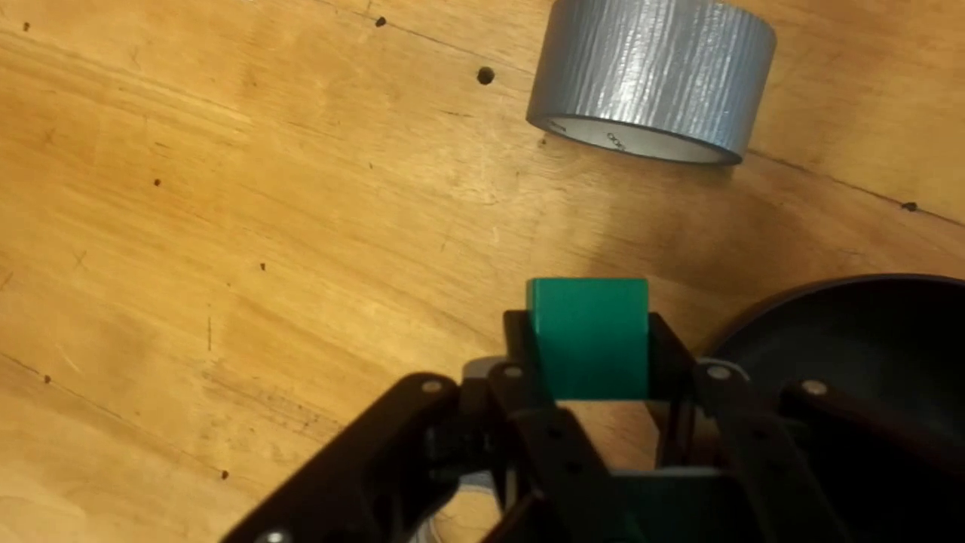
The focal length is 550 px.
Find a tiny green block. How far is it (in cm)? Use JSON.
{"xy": [588, 311], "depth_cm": 15.0}
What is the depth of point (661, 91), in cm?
20.8
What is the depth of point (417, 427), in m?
0.11
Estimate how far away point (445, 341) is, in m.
0.32
